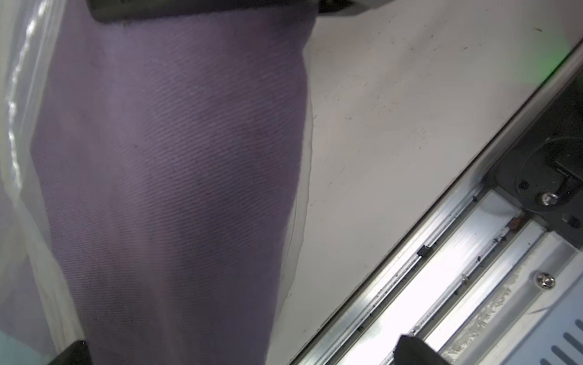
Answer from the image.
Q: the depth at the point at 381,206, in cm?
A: 26 cm
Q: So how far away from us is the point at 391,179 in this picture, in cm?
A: 26 cm
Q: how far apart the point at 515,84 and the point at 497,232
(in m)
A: 0.11 m
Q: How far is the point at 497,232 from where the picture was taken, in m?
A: 0.25 m
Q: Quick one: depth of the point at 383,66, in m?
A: 0.28 m
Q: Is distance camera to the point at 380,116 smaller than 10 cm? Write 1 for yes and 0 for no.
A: 0
